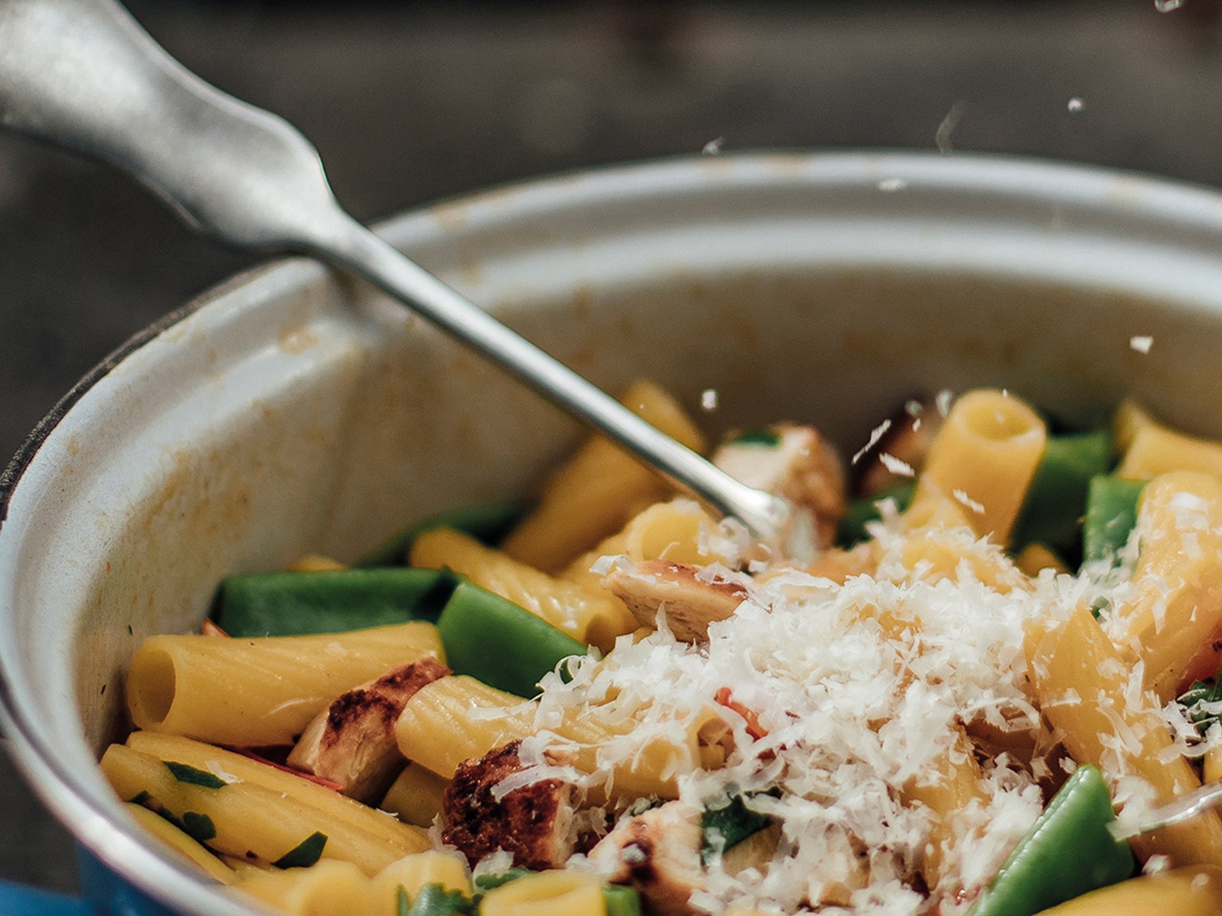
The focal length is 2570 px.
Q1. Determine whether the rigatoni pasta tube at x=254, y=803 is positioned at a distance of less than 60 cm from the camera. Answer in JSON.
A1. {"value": true}

